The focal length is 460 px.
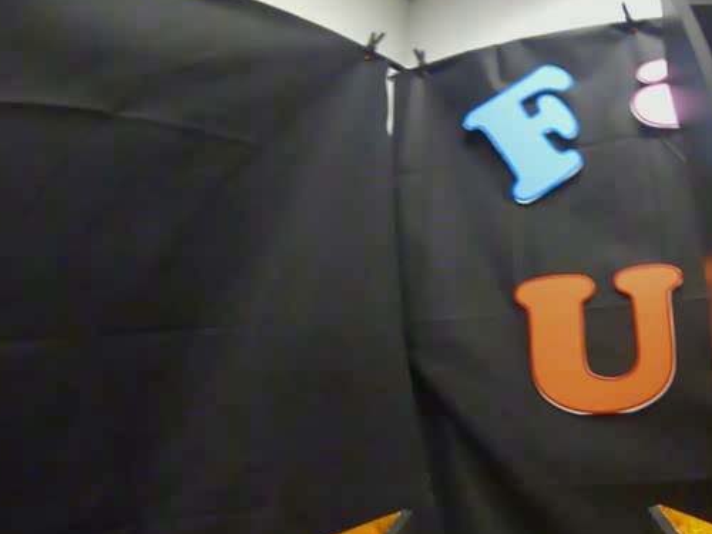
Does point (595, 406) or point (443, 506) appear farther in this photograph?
point (443, 506)

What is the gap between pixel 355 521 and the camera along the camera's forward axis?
2.333 ft

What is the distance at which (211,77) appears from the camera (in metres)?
0.765

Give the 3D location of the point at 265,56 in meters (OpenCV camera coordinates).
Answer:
(-0.229, -0.477, 0.841)

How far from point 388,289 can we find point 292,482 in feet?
1.435

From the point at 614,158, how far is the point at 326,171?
0.552 metres

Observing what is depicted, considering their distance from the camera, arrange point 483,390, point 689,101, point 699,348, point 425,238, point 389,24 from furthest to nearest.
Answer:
point 389,24
point 425,238
point 483,390
point 699,348
point 689,101

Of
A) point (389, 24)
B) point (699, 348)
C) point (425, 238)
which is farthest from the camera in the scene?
point (389, 24)

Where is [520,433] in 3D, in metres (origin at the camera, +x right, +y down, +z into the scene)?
(0.278, 0.340, 0.723)

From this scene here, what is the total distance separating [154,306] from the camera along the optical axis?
0.671m

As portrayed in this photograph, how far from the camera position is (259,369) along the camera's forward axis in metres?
0.731

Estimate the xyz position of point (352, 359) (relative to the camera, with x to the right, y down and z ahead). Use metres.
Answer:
(-0.011, 0.184, 0.806)

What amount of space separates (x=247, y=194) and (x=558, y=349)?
62.6cm

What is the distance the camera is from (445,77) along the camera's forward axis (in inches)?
41.16

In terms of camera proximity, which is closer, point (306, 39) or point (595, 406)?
point (595, 406)

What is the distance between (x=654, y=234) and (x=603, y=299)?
0.536ft

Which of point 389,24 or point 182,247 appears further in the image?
point 389,24

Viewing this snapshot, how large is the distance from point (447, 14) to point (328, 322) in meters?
1.599

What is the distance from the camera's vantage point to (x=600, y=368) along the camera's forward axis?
656 millimetres

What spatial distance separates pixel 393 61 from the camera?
1.067 metres

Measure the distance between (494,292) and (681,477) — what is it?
1.676 feet

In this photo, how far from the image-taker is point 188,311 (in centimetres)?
69.8

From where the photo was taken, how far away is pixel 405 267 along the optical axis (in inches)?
37.26
